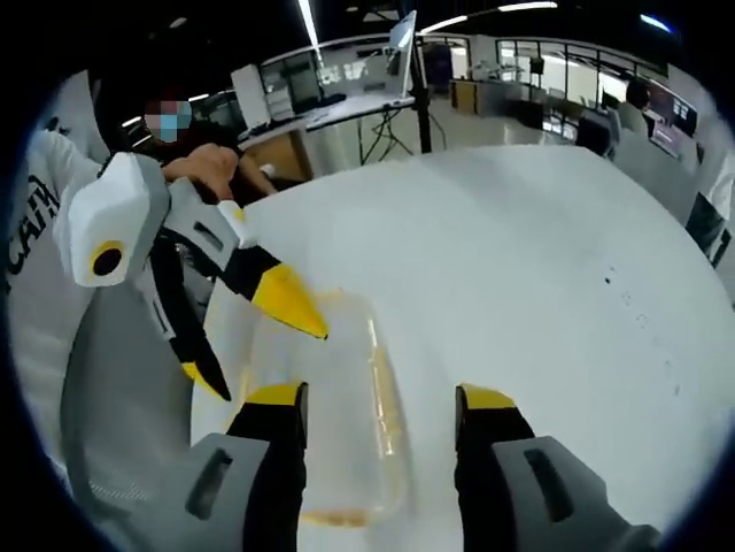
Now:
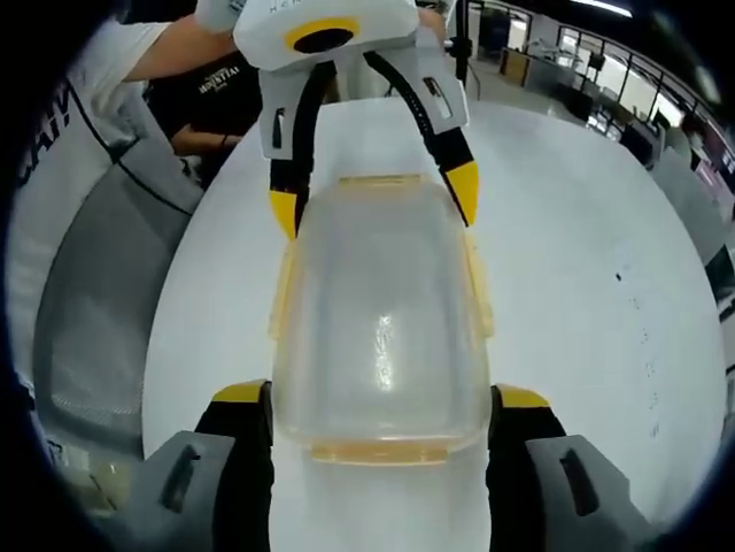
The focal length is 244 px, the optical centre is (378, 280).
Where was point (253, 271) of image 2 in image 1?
[291, 359]
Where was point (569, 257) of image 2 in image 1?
[560, 280]
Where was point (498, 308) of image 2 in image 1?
[514, 344]
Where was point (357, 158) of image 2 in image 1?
[358, 236]
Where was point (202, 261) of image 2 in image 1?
[233, 354]
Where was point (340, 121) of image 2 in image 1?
[329, 199]
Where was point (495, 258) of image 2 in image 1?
[500, 302]
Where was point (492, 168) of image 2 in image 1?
[477, 219]
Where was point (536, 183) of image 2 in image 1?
[518, 221]
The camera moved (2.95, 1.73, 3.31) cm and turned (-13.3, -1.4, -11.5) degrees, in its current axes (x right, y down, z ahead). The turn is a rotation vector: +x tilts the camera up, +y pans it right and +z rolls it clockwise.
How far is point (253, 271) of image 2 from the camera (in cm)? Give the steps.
In image 1: (291, 359)
Lens distortion: too large to triangulate
Estimated depth ≈ 22.9 cm
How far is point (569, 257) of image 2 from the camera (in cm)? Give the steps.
In image 1: (560, 280)
Lens distortion: too large to triangulate
Estimated depth ≈ 21.2 cm
